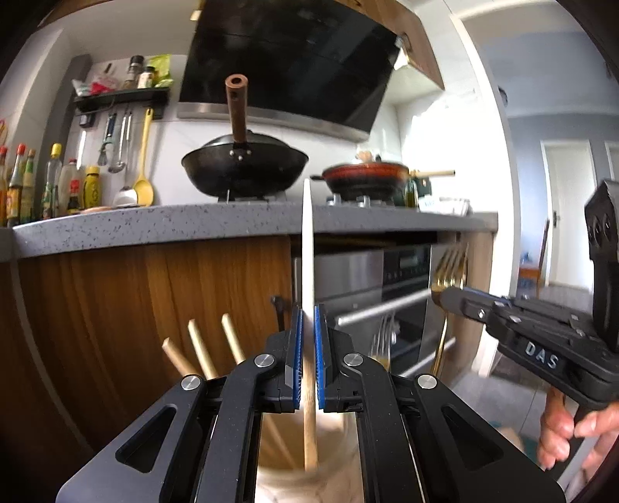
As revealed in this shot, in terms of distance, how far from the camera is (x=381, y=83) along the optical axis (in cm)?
87.9

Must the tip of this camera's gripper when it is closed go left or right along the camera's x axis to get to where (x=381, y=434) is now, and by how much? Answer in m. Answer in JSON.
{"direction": "right", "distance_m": 0.018}

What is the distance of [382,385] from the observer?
6.4 cm

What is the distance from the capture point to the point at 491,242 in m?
0.877

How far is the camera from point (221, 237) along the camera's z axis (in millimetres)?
286

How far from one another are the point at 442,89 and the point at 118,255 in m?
1.518

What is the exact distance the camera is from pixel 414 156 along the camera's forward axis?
4.019 ft

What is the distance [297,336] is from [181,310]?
0.857 feet

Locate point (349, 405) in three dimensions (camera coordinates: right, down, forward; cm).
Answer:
(1.3, 4.9, 6.6)

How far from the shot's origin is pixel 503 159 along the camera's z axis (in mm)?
756

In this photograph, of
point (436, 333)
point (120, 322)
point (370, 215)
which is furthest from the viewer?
point (436, 333)

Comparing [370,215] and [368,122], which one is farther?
[368,122]

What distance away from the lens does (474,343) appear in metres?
0.910

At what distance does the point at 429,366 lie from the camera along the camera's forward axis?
650 millimetres

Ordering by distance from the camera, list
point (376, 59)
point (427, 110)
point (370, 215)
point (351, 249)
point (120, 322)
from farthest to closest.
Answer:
1. point (427, 110)
2. point (376, 59)
3. point (351, 249)
4. point (370, 215)
5. point (120, 322)

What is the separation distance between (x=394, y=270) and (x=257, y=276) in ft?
0.993

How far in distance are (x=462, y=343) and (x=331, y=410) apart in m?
1.025

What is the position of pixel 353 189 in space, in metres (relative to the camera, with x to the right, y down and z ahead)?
(0.146, -0.221, 0.761)

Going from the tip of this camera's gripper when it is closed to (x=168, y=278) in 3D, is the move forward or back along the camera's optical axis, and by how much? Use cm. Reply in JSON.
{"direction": "forward", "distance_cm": 14.6}

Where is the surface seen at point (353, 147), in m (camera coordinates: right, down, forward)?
(0.223, -0.550, 1.118)

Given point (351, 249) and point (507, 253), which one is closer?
point (351, 249)

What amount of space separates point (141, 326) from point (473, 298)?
1.220ft

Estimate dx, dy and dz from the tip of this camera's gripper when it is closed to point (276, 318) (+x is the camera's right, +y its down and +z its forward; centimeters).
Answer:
(-5.3, 6.4, 23.3)

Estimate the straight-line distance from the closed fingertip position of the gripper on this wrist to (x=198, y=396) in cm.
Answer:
8.1

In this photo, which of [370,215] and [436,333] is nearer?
[370,215]

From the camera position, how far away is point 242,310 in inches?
13.20

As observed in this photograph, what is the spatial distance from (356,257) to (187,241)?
0.956 ft
